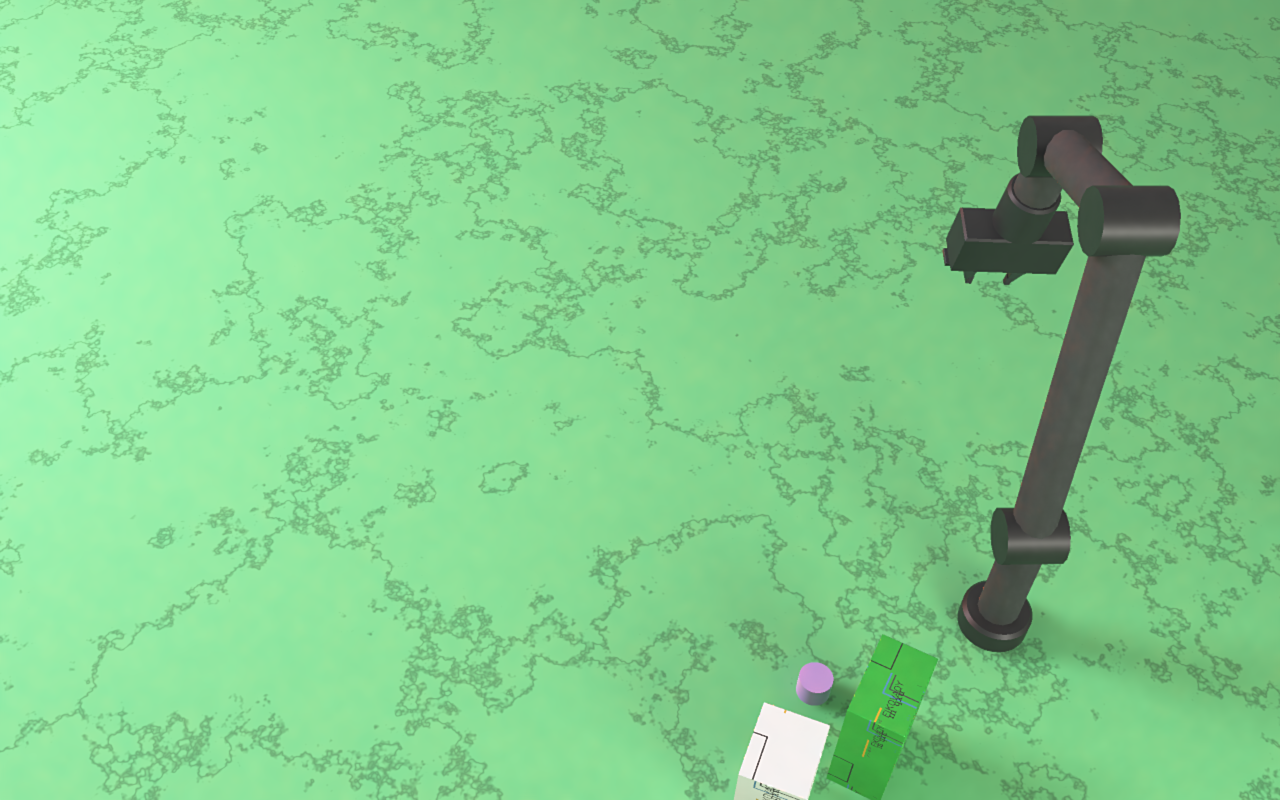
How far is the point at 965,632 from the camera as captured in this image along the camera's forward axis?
1.479 metres

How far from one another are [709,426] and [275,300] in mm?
625

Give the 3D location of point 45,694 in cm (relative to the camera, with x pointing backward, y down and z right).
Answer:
(-141.1, 31.5, -63.7)

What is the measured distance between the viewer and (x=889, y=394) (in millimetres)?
1722

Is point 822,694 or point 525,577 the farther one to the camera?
point 525,577

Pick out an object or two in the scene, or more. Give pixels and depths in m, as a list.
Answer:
- box [880, 717]: 1.253 m

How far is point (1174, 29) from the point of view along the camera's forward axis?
229.2 centimetres

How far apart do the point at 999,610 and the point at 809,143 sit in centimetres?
89.4

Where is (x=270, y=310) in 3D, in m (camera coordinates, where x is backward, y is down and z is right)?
(-1.792, -0.122, -0.503)

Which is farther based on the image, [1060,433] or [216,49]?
[216,49]

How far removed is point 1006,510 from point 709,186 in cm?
81.3

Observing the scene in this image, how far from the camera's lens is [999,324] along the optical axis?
1812mm

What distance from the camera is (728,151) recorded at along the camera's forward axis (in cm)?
204.1

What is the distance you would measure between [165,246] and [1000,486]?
1.189 meters

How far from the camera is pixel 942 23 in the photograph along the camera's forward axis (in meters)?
2.285

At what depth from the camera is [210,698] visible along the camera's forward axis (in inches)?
55.63

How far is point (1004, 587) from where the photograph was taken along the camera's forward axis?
1408 mm

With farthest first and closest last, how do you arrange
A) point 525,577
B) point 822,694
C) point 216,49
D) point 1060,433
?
point 216,49 → point 525,577 → point 822,694 → point 1060,433
